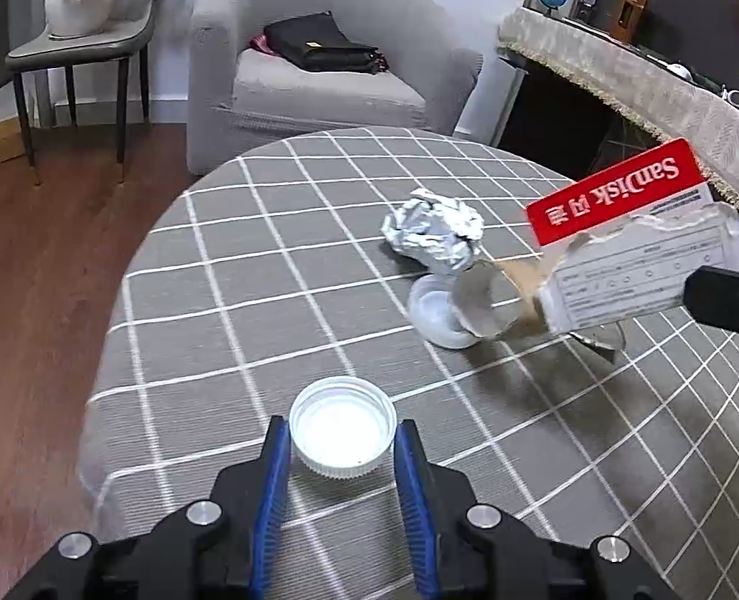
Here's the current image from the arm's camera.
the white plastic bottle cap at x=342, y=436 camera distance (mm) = 124
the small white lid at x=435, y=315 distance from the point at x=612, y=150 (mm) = 1703
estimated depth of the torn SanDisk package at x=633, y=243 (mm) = 120
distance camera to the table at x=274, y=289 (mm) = 199
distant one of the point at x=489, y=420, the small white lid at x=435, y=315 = small white lid at x=435, y=315
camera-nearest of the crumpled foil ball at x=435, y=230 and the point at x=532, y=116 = crumpled foil ball at x=435, y=230
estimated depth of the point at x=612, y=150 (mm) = 1492
